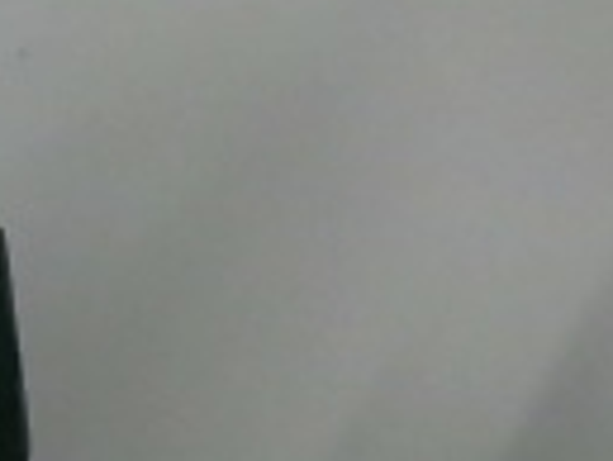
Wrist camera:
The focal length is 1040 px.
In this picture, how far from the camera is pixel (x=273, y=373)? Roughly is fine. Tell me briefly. Depth: 16 cm.
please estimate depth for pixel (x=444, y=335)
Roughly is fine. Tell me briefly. About 16 cm from the camera.
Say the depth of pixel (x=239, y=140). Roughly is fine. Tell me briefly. 18 cm.
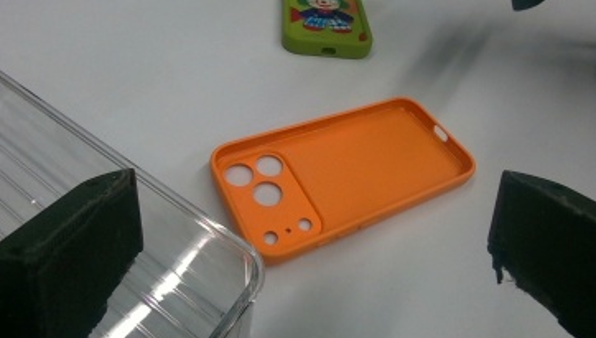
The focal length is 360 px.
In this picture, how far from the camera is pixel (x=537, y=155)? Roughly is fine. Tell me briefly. Depth: 26 cm.
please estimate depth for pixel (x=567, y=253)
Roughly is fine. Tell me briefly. About 7 cm from the camera.
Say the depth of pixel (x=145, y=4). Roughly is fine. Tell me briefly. 31 cm.
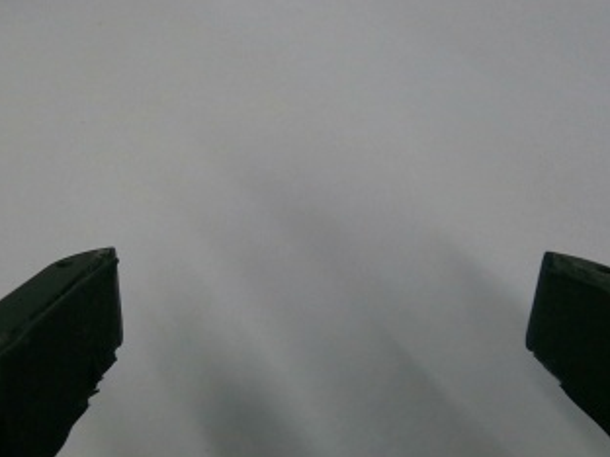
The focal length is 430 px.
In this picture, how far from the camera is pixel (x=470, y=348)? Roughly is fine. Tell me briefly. Depth: 13 cm.
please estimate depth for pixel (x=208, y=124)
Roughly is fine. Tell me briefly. About 18 cm from the camera.
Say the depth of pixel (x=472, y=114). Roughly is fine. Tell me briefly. 18 cm.
